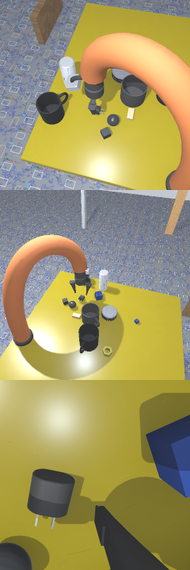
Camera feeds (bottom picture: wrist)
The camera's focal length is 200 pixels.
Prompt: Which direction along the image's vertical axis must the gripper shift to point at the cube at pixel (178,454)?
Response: up

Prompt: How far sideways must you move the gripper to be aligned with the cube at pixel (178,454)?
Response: 79 millimetres to the right

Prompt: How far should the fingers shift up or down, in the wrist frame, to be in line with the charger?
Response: 2 millimetres up

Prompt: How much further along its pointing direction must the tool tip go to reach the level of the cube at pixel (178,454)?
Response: 9 millimetres

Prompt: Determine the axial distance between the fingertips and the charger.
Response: 22 millimetres

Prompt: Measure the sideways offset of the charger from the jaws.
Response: 4 millimetres to the right

